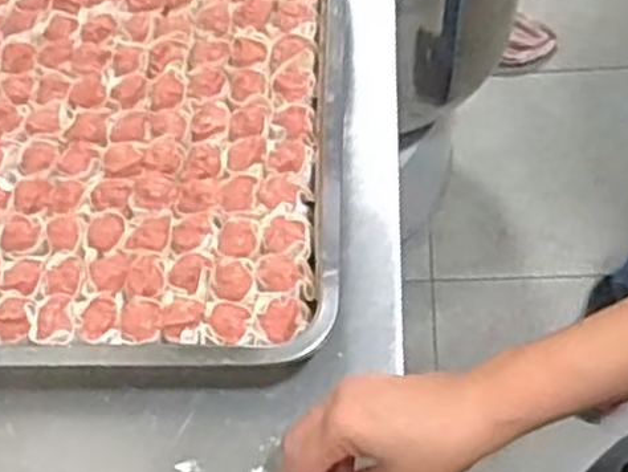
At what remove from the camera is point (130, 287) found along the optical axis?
1.883ft

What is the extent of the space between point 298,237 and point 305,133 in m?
0.079

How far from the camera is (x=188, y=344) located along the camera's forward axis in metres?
0.546

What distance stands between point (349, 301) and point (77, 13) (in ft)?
0.978

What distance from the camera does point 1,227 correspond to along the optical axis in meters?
0.603

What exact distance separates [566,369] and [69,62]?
41.9cm

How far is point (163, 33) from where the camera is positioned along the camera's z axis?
0.671m

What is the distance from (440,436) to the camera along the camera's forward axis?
437mm

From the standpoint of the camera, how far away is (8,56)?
672 mm

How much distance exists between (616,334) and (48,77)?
43.3cm

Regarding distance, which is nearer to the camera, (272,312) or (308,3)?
(272,312)

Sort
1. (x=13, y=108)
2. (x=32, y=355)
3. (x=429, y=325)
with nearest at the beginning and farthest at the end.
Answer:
1. (x=32, y=355)
2. (x=13, y=108)
3. (x=429, y=325)

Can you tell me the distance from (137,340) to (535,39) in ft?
4.196

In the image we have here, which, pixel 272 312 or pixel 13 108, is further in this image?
pixel 13 108

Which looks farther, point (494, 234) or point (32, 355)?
point (494, 234)

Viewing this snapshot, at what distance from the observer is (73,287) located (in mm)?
577

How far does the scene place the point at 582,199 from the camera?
1523mm

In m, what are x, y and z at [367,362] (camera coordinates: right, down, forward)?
(0.033, 0.080, 0.569)

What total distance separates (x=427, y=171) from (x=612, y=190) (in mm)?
305

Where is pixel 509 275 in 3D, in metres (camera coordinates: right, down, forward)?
(0.311, 0.064, 1.463)

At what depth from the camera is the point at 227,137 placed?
2.046ft

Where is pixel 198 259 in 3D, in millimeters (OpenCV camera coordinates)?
(-73, 15, 579)

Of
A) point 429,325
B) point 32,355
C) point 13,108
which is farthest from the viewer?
point 429,325
